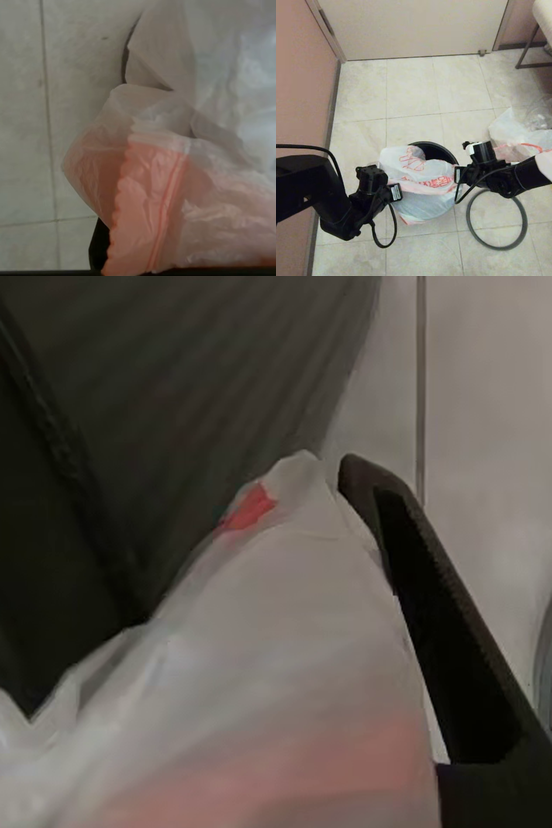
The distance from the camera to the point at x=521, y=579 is 329 mm.
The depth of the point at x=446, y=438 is 318 mm.
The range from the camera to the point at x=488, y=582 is 335 mm.
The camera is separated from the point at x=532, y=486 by 316 mm.
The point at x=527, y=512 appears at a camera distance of 320 mm.
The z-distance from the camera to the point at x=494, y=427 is 311 mm.
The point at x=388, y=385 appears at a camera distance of 315 mm.
